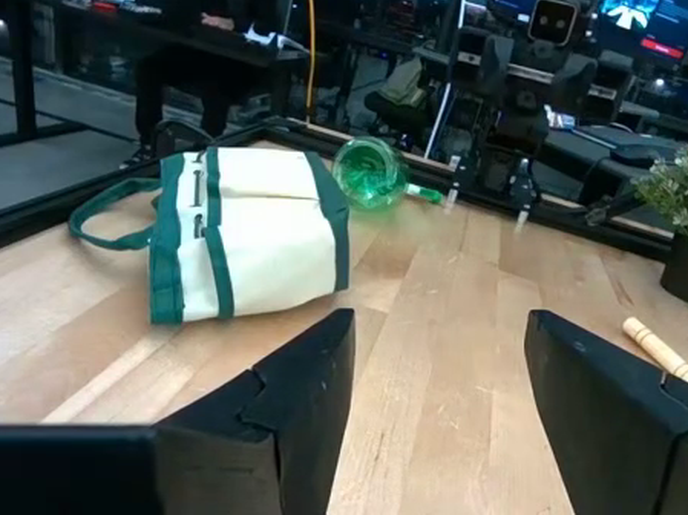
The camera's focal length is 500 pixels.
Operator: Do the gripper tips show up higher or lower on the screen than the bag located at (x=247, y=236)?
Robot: Lower.
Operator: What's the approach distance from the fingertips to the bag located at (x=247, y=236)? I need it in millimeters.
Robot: 237 mm.
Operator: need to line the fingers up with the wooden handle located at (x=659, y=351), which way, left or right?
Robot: Right.
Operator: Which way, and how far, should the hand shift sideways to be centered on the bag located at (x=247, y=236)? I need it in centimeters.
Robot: Left: 11.5 cm.
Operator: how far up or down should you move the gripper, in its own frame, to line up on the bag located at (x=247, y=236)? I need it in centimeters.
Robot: Down: 6.0 cm.
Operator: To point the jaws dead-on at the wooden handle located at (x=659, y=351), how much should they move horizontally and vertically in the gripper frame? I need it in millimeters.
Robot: Right: 239 mm, down: 199 mm.
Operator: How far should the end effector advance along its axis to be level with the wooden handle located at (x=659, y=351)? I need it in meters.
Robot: 0.307 m.
